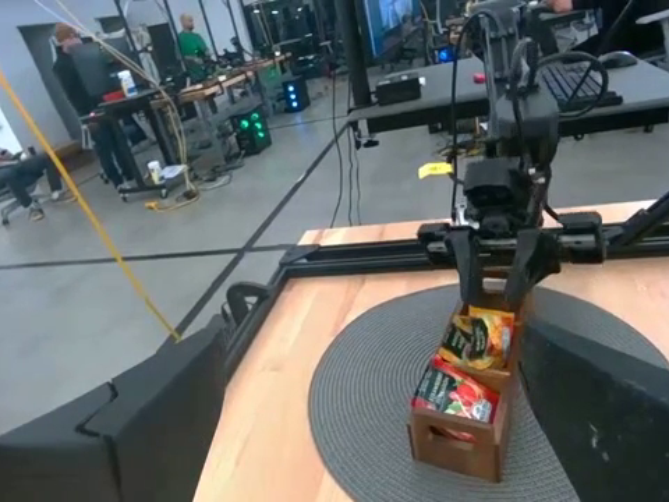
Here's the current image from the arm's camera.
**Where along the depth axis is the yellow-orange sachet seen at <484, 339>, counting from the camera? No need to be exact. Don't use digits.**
Forty-eight centimetres

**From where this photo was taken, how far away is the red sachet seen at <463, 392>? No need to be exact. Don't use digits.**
Forty-two centimetres

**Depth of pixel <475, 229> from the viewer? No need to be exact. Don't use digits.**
Forty-eight centimetres

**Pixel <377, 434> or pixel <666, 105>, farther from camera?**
Pixel <666, 105>

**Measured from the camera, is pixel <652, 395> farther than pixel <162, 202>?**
Nope

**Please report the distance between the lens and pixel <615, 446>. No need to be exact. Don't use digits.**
Seven centimetres

